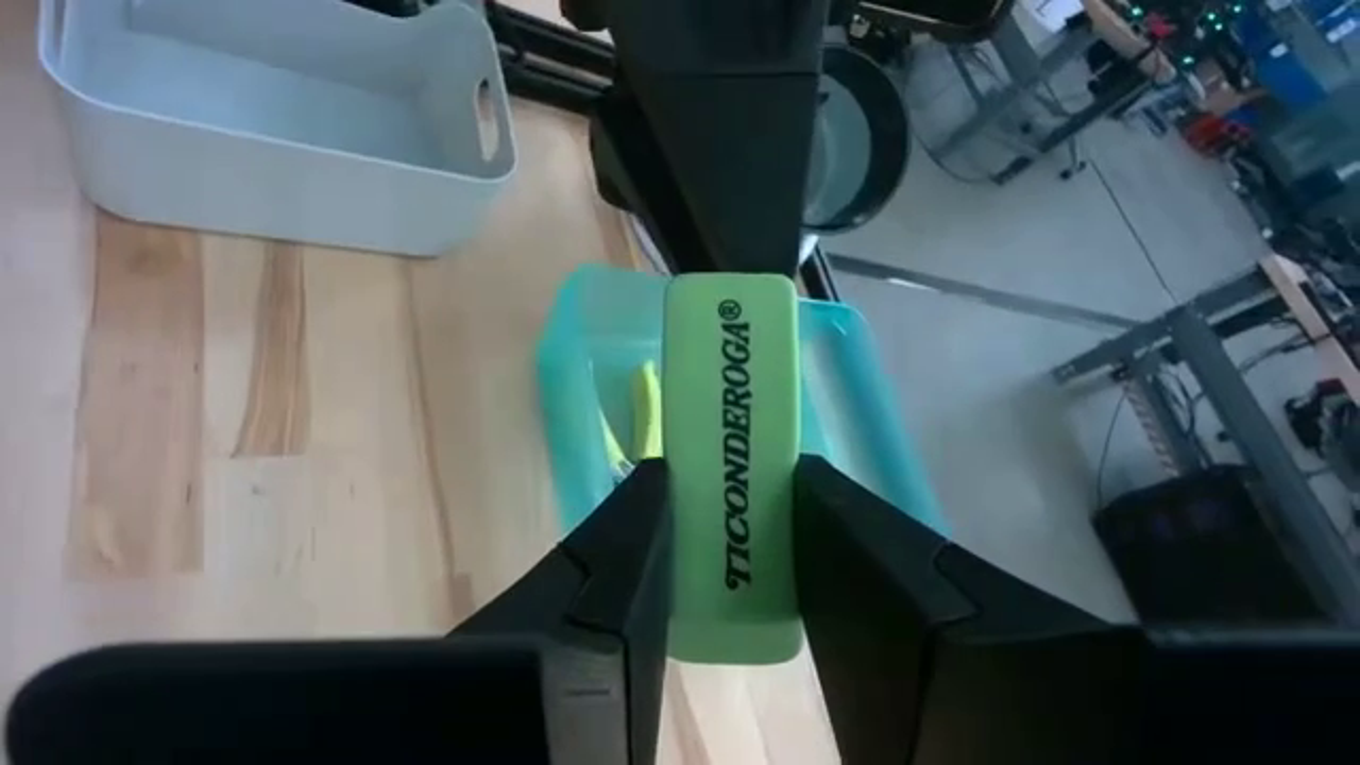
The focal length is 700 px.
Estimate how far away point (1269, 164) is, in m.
4.015
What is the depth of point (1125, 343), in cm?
276.4
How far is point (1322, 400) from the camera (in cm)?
278.1
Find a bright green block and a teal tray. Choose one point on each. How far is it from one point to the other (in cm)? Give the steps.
Bright green block: at (729, 347), depth ≈ 11.0 cm
Teal tray: at (838, 411), depth ≈ 54.1 cm
Gap across the image ≈ 12.2 cm
Depth gap = 54.1 - 11.0 = 43.1 cm
Total distance = sqrt(gap across the image^2 + depth gap^2) = sqrt(12.2^2 + 43.1^2) = 44.8 cm
